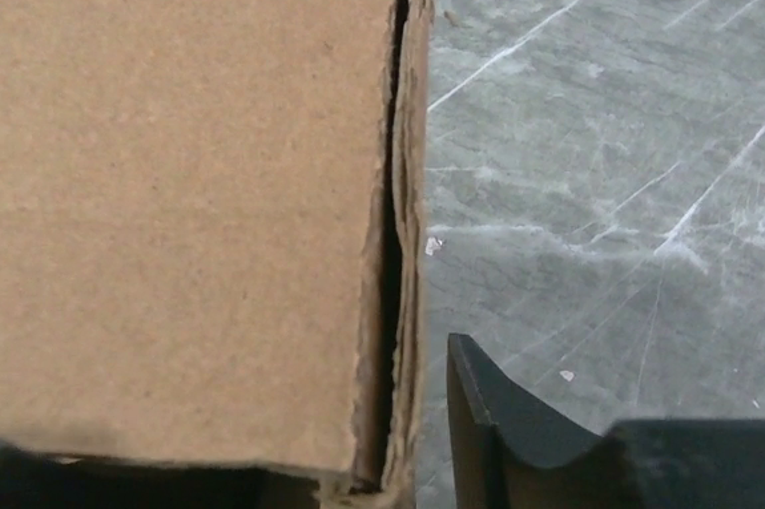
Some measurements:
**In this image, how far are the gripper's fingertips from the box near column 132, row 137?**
10.4cm

